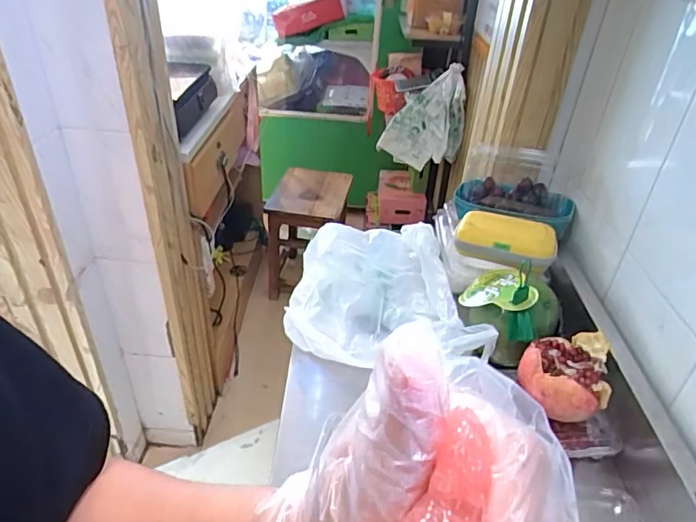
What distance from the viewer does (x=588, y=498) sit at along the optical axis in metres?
0.585

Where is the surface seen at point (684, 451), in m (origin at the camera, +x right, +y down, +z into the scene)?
(0.350, 0.199, 0.521)

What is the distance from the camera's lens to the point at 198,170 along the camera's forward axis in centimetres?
126.8

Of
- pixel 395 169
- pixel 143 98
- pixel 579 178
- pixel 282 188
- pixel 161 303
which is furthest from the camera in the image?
pixel 395 169

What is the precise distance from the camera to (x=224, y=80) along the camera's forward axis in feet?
4.940

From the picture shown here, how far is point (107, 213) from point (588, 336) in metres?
0.942

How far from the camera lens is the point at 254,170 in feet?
7.293

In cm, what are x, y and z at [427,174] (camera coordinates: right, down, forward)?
(32.1, -34.8, 201.8)

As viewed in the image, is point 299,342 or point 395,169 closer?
point 299,342

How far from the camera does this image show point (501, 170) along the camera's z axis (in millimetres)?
905

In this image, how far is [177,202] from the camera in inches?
45.45

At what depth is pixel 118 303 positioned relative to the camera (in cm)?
120.5

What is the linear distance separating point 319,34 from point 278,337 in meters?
1.324

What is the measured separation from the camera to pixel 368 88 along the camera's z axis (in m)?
2.240

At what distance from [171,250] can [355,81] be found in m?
1.514

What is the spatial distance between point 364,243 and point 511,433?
766 mm

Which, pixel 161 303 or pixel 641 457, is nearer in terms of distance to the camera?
pixel 641 457

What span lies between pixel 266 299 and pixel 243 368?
0.966 feet

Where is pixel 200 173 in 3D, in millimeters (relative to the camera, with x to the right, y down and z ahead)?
(-377, -225, 1281)

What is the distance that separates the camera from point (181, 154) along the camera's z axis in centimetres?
116.3

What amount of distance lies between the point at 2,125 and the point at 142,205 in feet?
0.933

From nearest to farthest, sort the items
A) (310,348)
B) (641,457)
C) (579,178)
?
(641,457), (310,348), (579,178)

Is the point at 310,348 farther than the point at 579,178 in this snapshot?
No
